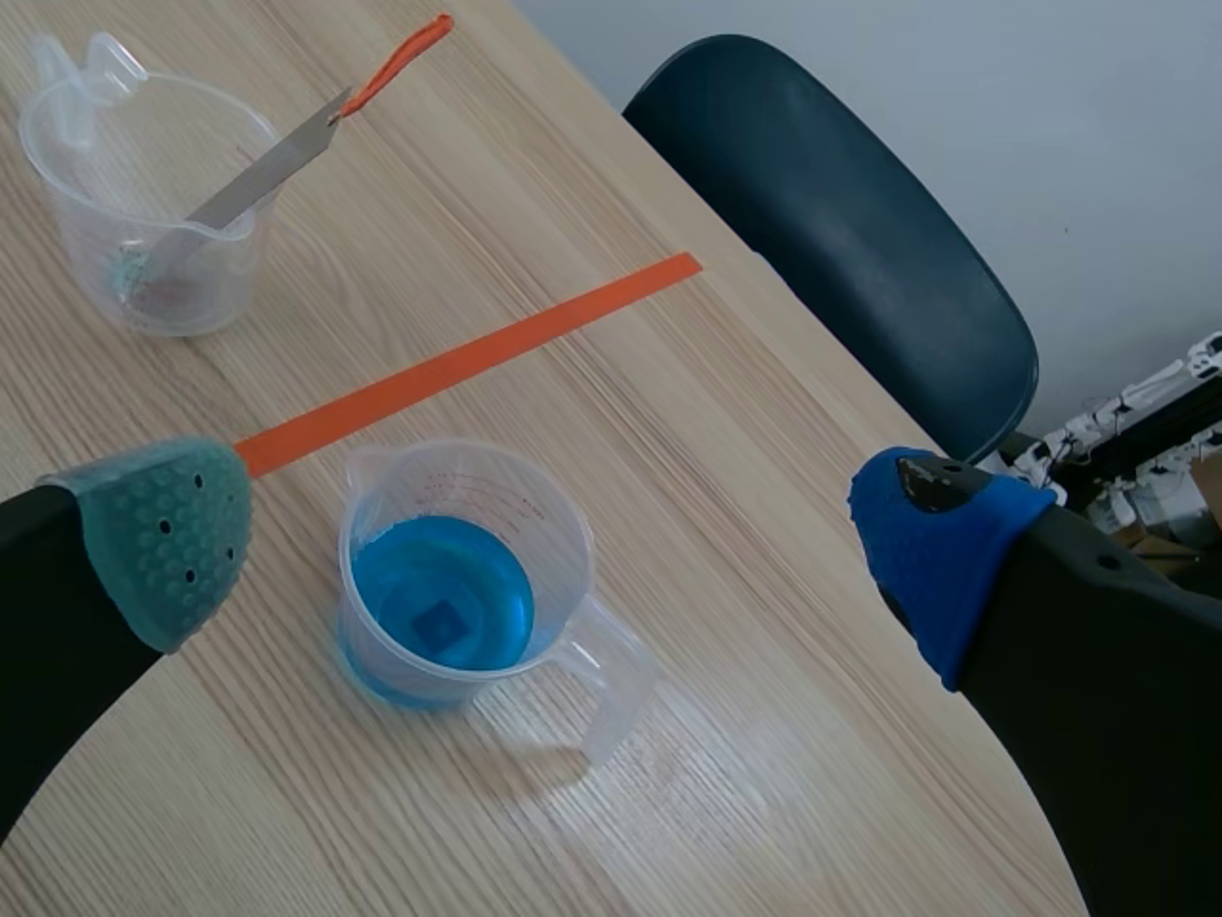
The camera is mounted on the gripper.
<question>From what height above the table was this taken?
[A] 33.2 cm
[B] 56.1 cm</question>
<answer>[A] 33.2 cm</answer>
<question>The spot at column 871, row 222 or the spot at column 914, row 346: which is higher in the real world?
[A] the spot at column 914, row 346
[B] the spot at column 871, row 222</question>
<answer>[B] the spot at column 871, row 222</answer>
